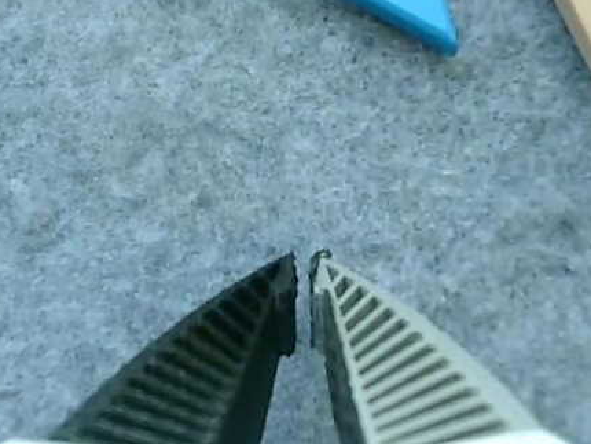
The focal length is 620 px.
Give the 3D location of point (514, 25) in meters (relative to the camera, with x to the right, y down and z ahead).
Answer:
(0.044, -0.039, 0.122)

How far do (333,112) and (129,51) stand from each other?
0.156ft

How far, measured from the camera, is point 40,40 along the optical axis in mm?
141

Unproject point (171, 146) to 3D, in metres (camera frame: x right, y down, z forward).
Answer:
(-0.027, -0.016, 0.135)

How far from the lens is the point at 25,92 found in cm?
14.1

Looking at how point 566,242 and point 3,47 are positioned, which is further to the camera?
point 3,47

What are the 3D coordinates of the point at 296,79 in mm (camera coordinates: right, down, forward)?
(0, -30, 130)

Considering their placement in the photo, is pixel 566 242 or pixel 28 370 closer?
pixel 566 242

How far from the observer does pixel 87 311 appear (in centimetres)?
13.9

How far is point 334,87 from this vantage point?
0.421 feet

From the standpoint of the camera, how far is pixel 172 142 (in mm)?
135

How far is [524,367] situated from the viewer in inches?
4.80

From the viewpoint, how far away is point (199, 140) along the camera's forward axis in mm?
134

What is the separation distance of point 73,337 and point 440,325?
0.079 m

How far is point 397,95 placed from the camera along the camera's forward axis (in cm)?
12.6

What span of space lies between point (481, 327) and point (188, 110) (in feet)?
0.249

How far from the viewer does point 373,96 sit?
127mm

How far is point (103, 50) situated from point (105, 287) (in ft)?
0.172

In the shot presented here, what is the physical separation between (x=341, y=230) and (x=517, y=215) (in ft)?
0.115

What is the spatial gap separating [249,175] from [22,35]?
2.45 inches
